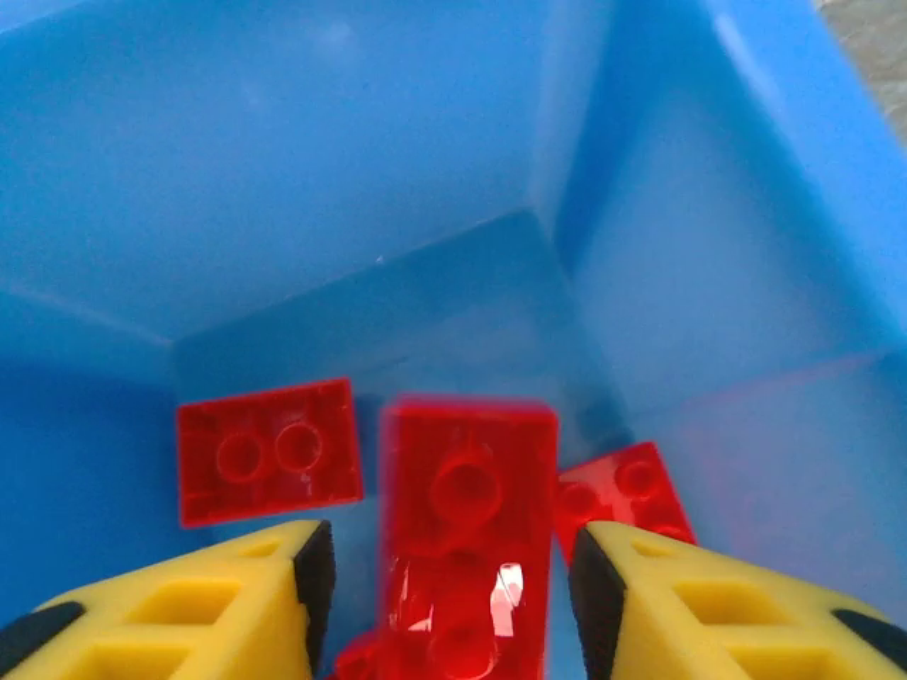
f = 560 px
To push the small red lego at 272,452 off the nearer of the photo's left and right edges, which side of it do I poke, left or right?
Right.
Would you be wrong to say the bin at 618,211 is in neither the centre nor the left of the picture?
No.
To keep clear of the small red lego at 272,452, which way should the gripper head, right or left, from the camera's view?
Right.
